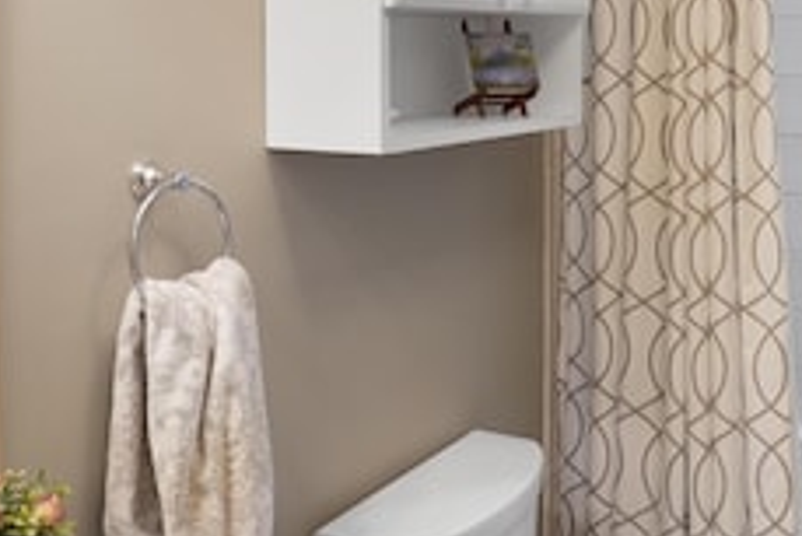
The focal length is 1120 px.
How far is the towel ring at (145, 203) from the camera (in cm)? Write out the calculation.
Edge pixels: (137, 162), (137, 283)
Real size ≈ 16.2 cm
Size in pixels = 283 - 162 = 121 px
Depth = focal length × real size / size in pixels = 1120 × 16.2 / 121 = 150.0 cm
